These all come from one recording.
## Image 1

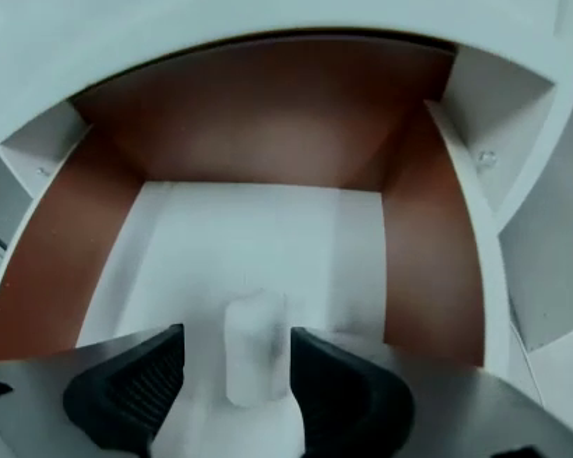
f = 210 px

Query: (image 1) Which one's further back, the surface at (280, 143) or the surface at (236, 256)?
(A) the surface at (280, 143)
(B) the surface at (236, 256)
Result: (B)
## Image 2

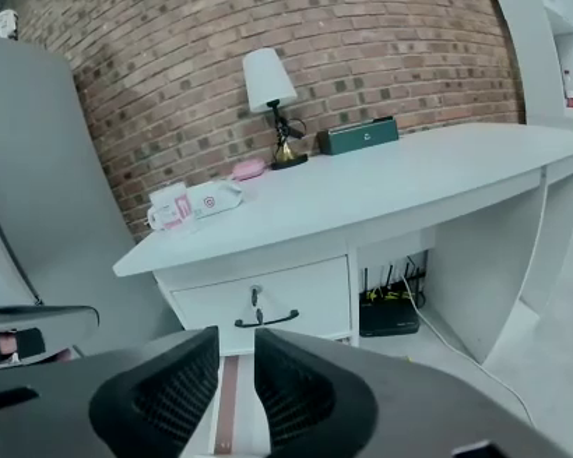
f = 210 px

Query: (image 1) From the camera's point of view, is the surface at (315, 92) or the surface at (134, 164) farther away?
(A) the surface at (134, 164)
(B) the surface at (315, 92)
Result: (A)
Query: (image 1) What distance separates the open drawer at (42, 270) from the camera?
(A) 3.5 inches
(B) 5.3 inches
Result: (A)
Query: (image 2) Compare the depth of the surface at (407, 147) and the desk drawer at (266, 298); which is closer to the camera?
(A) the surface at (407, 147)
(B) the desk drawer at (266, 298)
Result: (B)
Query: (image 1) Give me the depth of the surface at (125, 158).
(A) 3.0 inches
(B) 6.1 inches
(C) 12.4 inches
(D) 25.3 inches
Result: (B)
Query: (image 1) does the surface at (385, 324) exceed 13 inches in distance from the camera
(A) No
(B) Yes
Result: (A)
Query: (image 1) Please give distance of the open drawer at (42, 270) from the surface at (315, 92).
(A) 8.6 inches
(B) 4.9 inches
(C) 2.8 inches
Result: (A)
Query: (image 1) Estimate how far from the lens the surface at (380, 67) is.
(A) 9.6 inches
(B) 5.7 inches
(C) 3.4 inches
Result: (C)
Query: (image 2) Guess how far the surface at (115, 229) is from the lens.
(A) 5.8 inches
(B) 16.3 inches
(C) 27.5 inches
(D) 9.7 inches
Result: (C)
